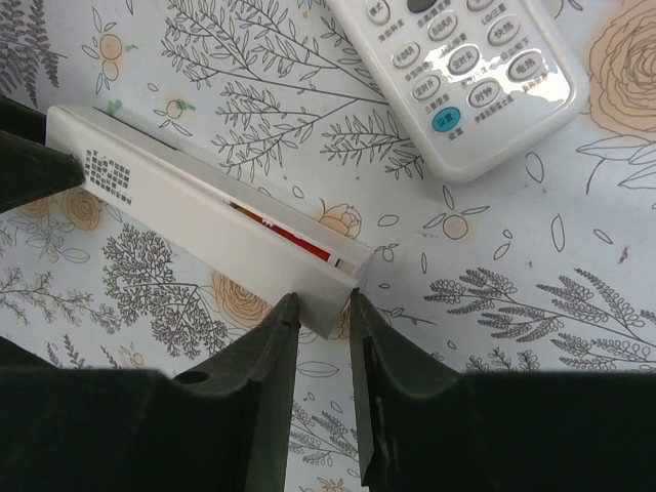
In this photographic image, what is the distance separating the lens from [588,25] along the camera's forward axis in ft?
0.40

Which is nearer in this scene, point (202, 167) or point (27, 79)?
point (202, 167)

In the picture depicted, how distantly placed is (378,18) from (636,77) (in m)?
0.08

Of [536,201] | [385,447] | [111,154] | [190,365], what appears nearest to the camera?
[385,447]

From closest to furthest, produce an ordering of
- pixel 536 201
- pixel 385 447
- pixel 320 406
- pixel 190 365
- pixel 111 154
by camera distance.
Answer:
pixel 385 447
pixel 536 201
pixel 111 154
pixel 320 406
pixel 190 365

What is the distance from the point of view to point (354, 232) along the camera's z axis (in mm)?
165

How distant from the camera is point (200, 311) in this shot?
0.668 ft

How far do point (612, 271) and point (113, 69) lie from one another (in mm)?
223

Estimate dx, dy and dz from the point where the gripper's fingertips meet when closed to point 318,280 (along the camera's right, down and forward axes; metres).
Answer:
(-0.002, -0.008, -0.004)

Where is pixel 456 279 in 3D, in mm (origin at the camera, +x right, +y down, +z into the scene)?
(50, 11, 156)

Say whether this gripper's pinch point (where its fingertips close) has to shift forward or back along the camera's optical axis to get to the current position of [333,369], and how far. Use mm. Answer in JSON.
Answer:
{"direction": "forward", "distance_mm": 36}

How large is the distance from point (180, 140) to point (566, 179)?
6.18 inches

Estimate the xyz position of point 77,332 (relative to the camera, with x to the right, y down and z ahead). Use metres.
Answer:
(-0.151, 0.049, 0.240)

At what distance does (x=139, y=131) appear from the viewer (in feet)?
0.59

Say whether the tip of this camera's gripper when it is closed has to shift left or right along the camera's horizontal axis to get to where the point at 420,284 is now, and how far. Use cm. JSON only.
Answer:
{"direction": "right", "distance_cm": 3.8}

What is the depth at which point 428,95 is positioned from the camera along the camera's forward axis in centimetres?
12.0

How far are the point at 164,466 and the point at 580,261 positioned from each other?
146 millimetres

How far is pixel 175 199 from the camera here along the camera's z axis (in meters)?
0.16

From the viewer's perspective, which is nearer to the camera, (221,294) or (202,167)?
(202,167)

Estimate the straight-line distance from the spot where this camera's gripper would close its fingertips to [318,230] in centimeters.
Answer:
3.0

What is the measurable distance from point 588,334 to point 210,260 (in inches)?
5.74

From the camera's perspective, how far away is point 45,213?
8.84 inches

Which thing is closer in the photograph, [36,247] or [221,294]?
[221,294]

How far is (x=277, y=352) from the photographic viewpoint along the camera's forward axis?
0.09 m

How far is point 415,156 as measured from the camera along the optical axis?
0.15 m

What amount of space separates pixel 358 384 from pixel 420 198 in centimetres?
7.6

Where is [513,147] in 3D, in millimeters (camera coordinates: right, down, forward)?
(55, -31, 119)
